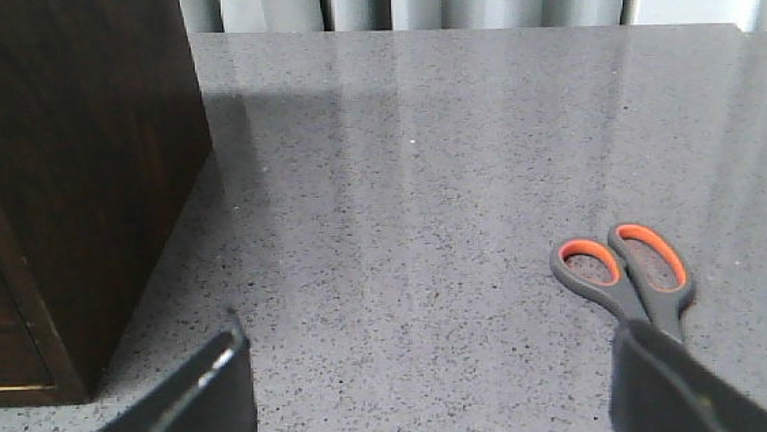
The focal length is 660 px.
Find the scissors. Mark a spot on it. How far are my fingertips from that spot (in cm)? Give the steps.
Where the fingertips would meet: pixel (436, 371), depth ≈ 11.7 cm
Scissors: pixel (632, 296), depth ≈ 37.5 cm
Forward = object depth − fingertip depth = 37.5 − 11.7 = 25.8 cm
Right of the fingertips ≈ 11.1 cm
Down from the fingertips ≈ 2.8 cm
Straight-line distance = √(forward² + right² + down²) = √(25.8² + 11.1² + 2.8²) = 28.2 cm
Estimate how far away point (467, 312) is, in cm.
38.1
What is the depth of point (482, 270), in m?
0.410
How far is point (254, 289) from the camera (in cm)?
40.0
